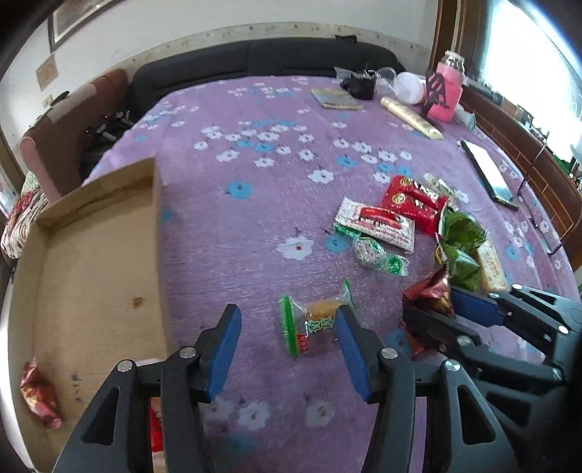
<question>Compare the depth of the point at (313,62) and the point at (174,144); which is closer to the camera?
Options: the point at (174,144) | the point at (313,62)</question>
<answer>the point at (174,144)</answer>
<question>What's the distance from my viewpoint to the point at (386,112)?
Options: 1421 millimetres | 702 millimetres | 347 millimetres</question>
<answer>347 millimetres</answer>
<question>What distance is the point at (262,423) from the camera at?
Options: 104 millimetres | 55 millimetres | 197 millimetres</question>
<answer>104 millimetres</answer>
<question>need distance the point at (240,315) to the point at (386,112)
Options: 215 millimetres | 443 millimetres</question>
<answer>443 millimetres</answer>
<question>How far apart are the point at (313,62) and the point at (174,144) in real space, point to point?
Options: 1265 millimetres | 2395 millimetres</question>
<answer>1265 millimetres</answer>
